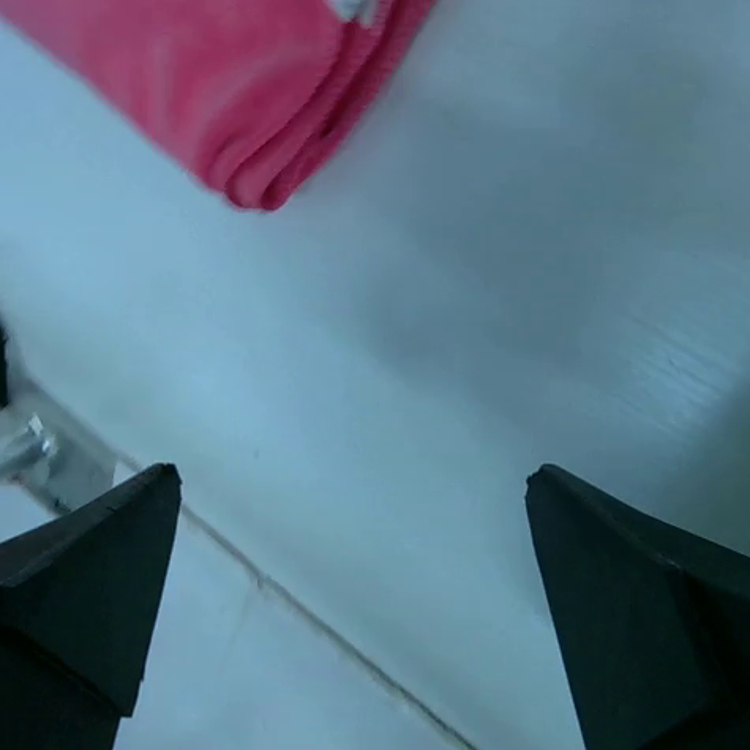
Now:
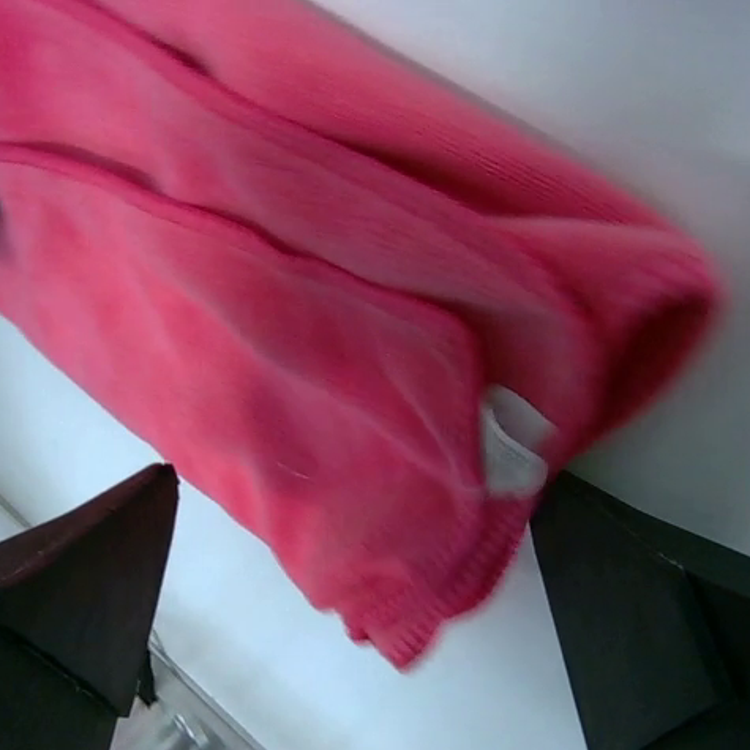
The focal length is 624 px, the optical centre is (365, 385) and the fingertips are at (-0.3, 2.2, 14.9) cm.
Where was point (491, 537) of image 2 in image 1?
[350, 71]
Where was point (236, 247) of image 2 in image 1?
out of view
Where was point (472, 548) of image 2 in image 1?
[330, 75]
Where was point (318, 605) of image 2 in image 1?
[198, 176]
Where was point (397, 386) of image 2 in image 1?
out of view
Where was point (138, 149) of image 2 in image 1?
out of view
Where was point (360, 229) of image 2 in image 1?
out of view
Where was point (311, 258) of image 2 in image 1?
out of view
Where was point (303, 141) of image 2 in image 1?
out of view
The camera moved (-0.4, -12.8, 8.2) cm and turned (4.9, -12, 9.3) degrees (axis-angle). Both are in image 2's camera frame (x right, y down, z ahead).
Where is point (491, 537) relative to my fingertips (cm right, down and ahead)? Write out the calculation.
In image 1: (350, 71)
Lens distortion: small
Corrected for the turn = (350, 71) rotated by (-4.9, 12, -9.3) degrees = (434, 129)
Shift in y = 129 - 537 = -408 px
Pixels from centre = 129 - 385 = -256 px
Depth = (focal length * move down - pixels from centre * move ahead) / shift = (624 * (-12.8) - (-256) * 8.2) / (-408) = (-7987.2 - (-2099.2)) / (-408) = -5888 / (-408) = 14.4 cm
Right of the camera = (x - centre x) * depth / focal length = (491 - 365) * 14.4 / 624 = 2.9 cm
Down from the camera = (y - centre y) * depth / focal length = (537 - 385) * 14.4 / 624 = 3.5 cm
Offset = (right, down, depth) - fingertips = (2.9, 3.5, 14.4) - (-0.3, 2.2, 14.9) = (3.2, 1.3, -0.5) cm
Between the fingers? maybe
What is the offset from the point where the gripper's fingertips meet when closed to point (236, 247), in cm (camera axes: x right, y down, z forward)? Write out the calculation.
In image 1: out of view, so can't triangulate
Estimated depth: about 15.4 cm
Right of the camera = (x - centre x) * depth / focal length = (236 - 365) * 15.4 / 624 = -3.2 cm
Down from the camera = (y - centre y) * depth / focal length = (247 - 385) * 15.4 / 624 = -3.4 cm
Offset = (right, down, depth) - fingertips = (-3.2, -3.4, 15.4) - (-0.3, 2.2, 14.9) = (-2.9, -5.6, 0.5) cm
Between the fingers? no
